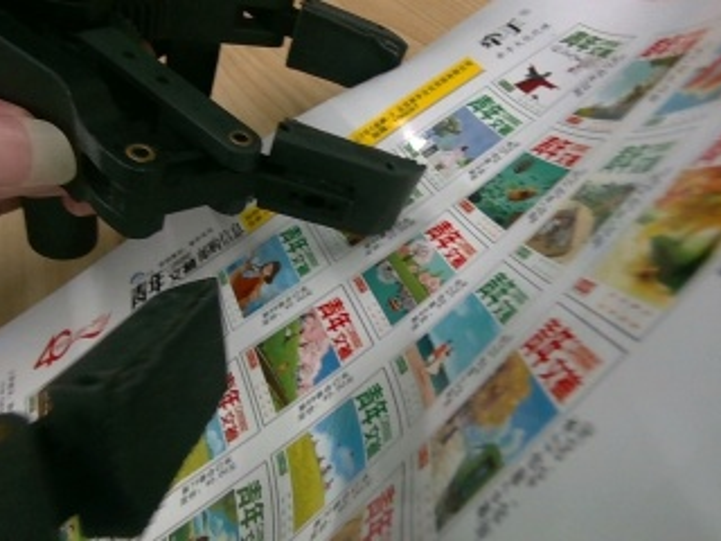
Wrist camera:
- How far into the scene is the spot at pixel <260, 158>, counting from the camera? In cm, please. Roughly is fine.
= 11
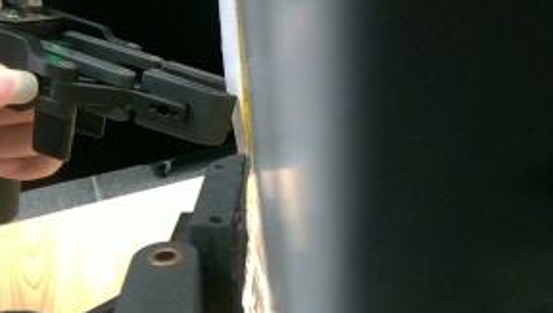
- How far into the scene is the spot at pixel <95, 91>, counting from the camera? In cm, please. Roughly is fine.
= 16
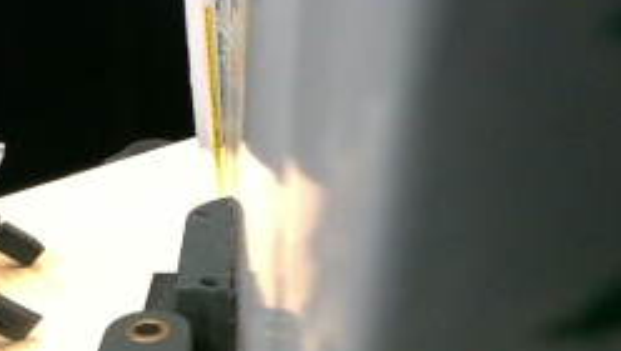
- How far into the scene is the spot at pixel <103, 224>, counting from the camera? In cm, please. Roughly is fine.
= 49
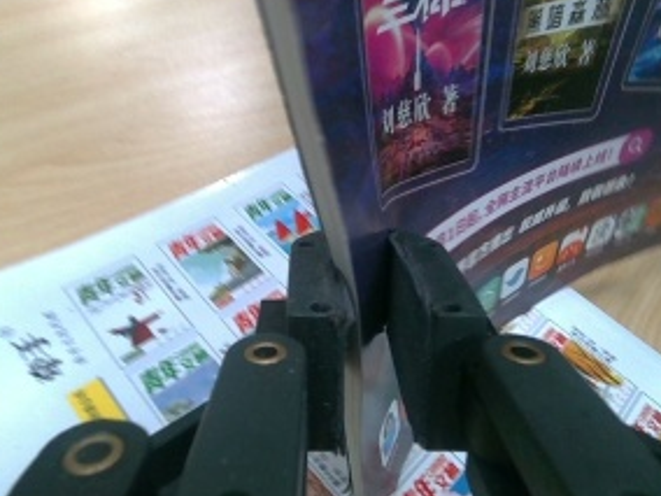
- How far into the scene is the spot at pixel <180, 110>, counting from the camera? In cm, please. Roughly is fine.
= 25
